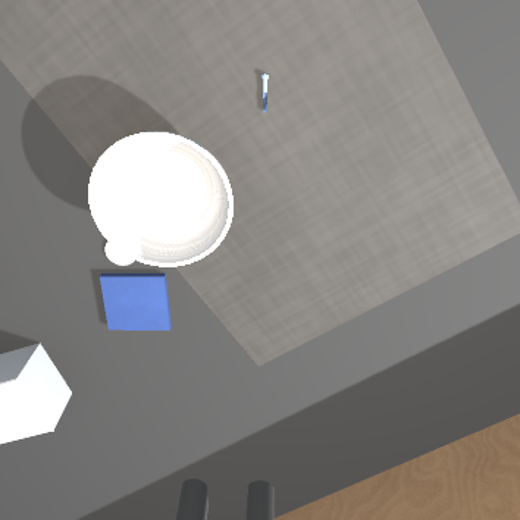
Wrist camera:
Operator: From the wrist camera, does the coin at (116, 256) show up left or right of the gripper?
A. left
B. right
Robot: A
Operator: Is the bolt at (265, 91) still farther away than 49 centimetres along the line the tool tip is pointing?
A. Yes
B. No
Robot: B
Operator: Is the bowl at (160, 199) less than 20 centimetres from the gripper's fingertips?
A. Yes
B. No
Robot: B
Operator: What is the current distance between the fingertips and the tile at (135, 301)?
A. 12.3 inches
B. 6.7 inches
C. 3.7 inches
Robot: A
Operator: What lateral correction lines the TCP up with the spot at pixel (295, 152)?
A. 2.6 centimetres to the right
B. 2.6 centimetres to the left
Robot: A
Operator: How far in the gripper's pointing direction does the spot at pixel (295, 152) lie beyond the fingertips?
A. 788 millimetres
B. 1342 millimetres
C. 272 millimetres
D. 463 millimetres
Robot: C
